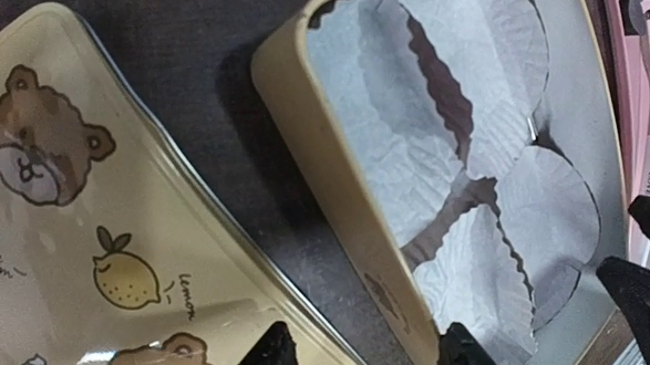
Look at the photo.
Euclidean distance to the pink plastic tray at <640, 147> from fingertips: 0.286 m
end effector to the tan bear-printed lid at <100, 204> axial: 0.007 m
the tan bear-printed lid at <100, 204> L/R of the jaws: Left
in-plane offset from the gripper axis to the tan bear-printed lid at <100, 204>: Left: 0.073 m, then up: 0.038 m
